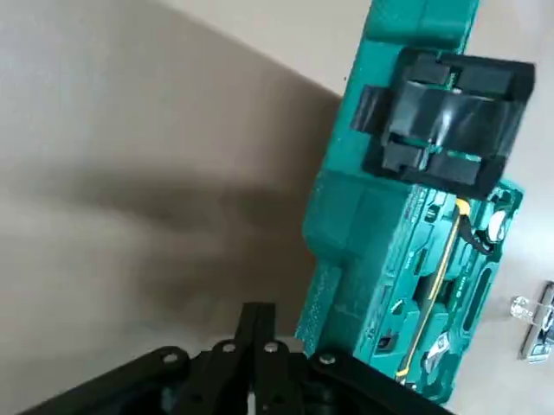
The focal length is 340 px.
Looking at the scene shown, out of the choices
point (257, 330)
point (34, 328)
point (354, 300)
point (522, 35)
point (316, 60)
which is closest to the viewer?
point (257, 330)

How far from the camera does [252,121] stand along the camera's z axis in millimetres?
259

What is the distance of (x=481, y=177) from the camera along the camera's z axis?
0.415 ft

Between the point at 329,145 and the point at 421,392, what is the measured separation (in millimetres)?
356

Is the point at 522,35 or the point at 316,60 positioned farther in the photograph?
the point at 522,35

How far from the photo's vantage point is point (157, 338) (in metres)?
0.260

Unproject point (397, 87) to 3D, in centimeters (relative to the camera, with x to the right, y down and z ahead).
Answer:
(5.0, -5.3, 14.1)

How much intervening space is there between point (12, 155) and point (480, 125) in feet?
0.766

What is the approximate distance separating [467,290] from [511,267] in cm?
32.6

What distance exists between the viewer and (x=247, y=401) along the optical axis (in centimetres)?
12.6

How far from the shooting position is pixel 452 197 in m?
0.314

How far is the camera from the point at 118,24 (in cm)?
19.8

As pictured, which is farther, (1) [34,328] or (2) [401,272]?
(2) [401,272]

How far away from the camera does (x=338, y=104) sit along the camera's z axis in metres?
0.301

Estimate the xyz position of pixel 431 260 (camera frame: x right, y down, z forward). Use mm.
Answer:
(154, 49, 338)

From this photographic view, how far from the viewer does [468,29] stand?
13.4 centimetres

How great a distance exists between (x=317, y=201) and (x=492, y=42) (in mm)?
412
